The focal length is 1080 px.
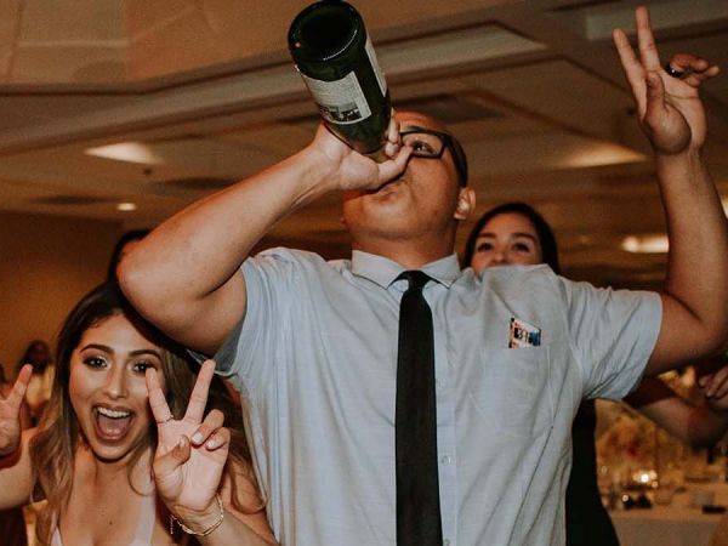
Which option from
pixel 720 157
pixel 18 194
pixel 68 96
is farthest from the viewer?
pixel 18 194

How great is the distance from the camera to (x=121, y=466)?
2.33 metres

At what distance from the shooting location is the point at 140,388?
2228 mm

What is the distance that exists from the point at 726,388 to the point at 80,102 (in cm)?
561

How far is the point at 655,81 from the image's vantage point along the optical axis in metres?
1.63

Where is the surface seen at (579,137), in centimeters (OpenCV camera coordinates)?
(201, -126, 1011)

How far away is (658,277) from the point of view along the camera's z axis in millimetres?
21890

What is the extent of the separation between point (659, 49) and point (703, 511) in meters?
2.64

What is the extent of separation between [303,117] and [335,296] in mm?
7110

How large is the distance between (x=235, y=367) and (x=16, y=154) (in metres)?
8.33

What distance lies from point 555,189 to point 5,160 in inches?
225

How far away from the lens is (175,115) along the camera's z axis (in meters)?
7.33

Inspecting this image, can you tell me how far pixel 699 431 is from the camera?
300 centimetres

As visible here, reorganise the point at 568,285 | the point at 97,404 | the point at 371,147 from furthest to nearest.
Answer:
1. the point at 97,404
2. the point at 568,285
3. the point at 371,147

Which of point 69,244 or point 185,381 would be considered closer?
point 185,381

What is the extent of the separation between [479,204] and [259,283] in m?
11.2

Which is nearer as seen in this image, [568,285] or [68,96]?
[568,285]

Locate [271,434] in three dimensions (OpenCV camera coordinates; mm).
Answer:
(-143, 250, 1655)

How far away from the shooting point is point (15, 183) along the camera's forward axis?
11.1 m

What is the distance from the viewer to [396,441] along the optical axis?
157cm

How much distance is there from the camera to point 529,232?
10.4ft

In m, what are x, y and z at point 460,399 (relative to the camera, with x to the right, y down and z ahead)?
(0.15, 0.19, 1.63)

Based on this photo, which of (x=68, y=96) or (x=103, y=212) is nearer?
(x=68, y=96)
